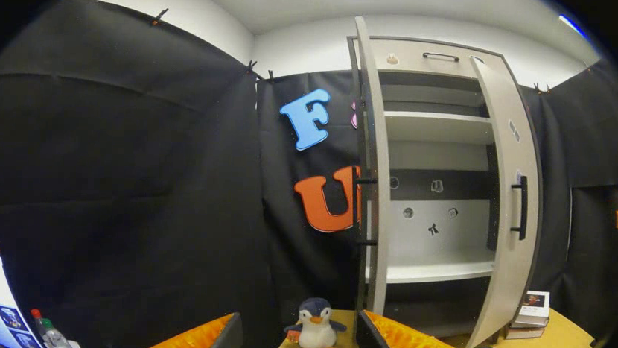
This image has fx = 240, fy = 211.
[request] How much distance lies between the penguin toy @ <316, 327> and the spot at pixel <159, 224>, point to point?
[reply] 62.8 centimetres
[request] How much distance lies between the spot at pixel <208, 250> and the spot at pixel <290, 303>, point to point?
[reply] 57.7 centimetres
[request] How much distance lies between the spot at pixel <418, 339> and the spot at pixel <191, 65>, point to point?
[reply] 107.3 centimetres
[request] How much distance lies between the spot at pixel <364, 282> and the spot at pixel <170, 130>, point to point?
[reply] 80.0 centimetres
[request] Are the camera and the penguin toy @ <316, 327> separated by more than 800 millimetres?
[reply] no
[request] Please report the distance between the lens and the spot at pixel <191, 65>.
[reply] 79.3 centimetres
